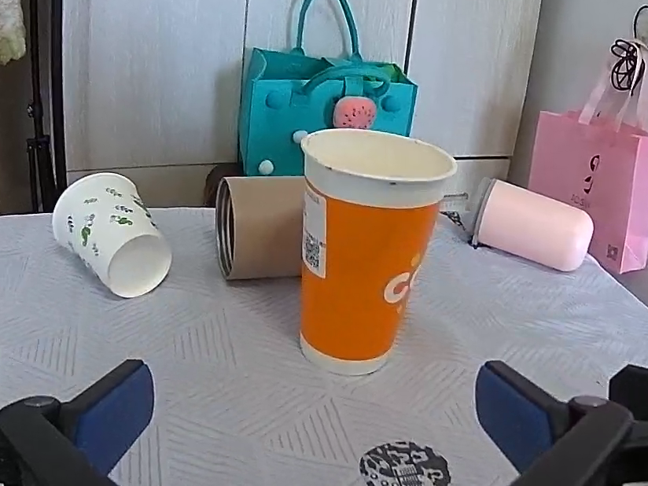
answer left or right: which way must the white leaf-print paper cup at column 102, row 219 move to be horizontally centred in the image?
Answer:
Right
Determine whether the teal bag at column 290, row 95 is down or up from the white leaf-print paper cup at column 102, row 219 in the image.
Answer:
Up
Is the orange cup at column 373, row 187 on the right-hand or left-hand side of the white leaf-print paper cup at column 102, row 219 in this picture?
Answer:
Right
